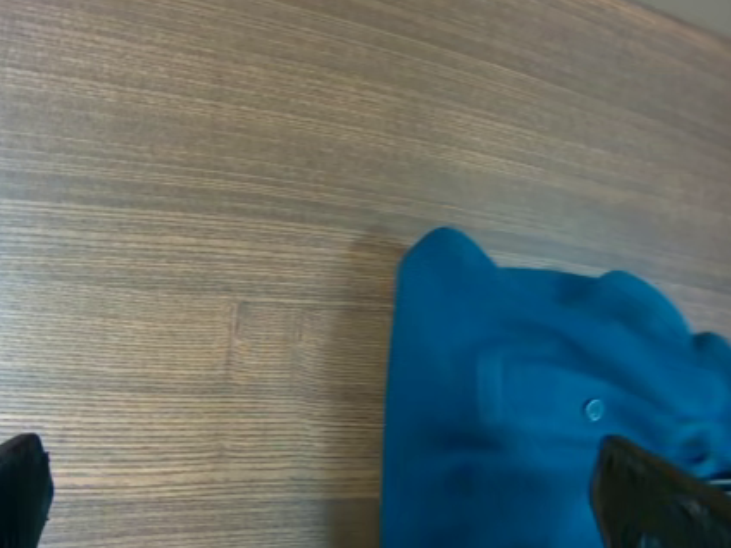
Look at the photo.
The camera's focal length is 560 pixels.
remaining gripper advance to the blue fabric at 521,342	20.1 cm
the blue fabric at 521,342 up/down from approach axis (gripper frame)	11.1 cm down
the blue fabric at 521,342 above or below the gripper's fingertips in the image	above
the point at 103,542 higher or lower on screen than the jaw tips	lower
